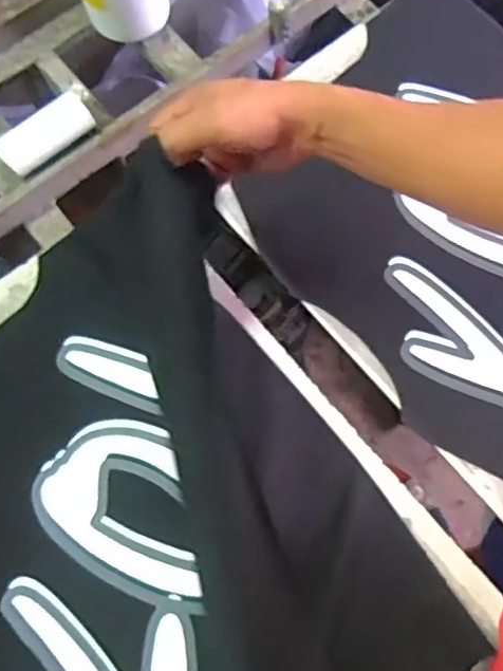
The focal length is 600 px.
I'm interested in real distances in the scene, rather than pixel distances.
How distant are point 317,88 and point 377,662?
457mm

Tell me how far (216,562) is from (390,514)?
16.0cm

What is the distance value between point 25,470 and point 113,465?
0.16m

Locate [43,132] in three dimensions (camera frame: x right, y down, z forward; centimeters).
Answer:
(-21.9, -21.8, 65.4)

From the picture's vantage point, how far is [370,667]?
1.647 feet

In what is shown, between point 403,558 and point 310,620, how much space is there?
3.84 inches

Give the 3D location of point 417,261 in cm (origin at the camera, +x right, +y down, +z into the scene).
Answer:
(17.3, -7.6, 60.1)

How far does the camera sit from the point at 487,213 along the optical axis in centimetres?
40.1

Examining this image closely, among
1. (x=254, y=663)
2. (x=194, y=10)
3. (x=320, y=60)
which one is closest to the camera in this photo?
(x=254, y=663)

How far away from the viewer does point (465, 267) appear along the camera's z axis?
0.60 meters

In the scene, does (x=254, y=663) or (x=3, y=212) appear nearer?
(x=254, y=663)

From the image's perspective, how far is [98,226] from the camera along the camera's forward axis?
69.3cm

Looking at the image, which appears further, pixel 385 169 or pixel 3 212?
pixel 3 212

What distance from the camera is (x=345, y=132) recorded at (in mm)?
411

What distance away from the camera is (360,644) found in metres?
0.51

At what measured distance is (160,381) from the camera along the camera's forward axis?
21.67 inches

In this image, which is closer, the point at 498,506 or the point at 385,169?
the point at 385,169

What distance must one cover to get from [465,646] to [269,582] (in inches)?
6.93

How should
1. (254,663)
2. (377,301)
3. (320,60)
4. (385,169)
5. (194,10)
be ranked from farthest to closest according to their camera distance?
(194,10) → (320,60) → (377,301) → (254,663) → (385,169)

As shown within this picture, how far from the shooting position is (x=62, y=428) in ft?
2.32

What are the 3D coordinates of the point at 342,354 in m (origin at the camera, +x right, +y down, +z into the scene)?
(0.091, 0.018, 0.585)

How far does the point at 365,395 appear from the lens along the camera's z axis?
57.4 cm

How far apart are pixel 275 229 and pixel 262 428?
0.653 feet
